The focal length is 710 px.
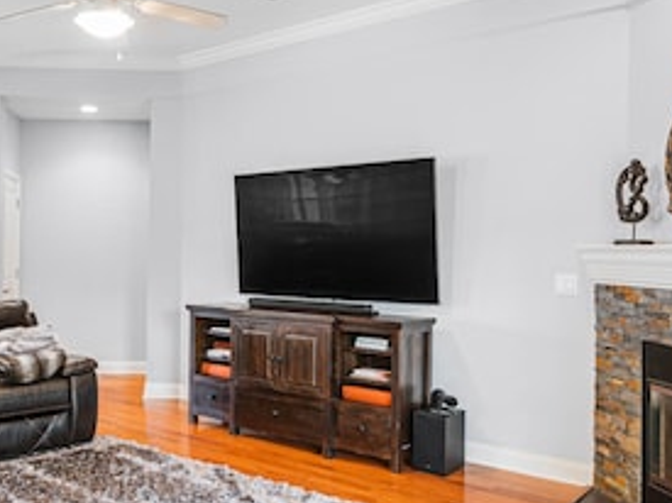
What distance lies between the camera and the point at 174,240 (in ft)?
19.8

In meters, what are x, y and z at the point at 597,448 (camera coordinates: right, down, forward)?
(1.38, 1.07, 4.08)

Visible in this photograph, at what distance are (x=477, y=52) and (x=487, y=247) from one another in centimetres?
124

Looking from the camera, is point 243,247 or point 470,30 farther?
point 243,247

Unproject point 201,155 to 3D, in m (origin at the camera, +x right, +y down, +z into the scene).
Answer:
(-1.17, -0.82, 5.92)

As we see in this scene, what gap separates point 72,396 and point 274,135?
2.49m

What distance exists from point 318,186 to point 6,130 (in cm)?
328

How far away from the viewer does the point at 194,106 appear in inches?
235

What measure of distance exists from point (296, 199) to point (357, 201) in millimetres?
507

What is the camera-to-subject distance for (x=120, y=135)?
712cm

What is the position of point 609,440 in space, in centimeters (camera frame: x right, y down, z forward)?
(141, 100, 398)

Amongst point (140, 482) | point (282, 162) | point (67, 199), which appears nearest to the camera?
point (140, 482)

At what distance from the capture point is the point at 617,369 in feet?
12.9

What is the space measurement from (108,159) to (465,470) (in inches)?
184

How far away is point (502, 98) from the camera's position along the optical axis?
4.59m

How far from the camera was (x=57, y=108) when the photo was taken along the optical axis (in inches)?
251

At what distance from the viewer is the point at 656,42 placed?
400 cm

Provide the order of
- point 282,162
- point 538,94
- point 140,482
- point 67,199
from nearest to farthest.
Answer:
point 140,482, point 538,94, point 282,162, point 67,199

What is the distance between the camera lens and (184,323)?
19.9ft

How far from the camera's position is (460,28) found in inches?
184

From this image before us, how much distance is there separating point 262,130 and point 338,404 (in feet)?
7.40

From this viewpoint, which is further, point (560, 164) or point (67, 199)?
point (67, 199)

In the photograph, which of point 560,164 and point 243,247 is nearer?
point 560,164
